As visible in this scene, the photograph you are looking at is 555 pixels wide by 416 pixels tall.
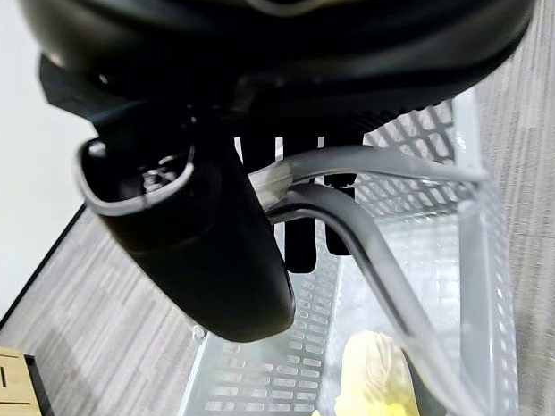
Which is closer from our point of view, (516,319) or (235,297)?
(235,297)

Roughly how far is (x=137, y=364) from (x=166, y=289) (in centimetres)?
114.2

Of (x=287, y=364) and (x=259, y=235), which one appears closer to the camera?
(x=259, y=235)

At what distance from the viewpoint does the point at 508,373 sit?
0.175 metres

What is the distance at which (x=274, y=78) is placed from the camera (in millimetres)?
53

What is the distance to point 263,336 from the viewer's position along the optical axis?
84mm

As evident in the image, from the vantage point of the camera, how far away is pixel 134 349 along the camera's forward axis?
995 millimetres

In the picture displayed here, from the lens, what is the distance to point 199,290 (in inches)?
2.68

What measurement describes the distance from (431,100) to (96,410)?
4.487ft

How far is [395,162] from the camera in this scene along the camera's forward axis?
0.382 feet

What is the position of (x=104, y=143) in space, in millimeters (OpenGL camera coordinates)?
(-39, 14, -61)

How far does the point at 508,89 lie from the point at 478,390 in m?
0.915

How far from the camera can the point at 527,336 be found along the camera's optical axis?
485mm

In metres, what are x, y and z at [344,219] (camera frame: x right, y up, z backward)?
(0.024, -0.004, -0.096)

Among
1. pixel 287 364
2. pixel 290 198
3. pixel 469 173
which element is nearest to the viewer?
pixel 290 198

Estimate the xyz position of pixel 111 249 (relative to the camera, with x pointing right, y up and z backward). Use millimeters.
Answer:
(-987, -248, -1598)

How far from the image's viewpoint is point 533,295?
1.677 ft

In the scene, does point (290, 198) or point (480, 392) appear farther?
point (480, 392)

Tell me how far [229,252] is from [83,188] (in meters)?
0.035

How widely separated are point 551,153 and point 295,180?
2.724 ft

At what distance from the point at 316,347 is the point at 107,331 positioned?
119.3 cm

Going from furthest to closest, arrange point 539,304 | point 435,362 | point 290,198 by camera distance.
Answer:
point 539,304 > point 435,362 > point 290,198

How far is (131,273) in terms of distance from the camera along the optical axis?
4.256 feet
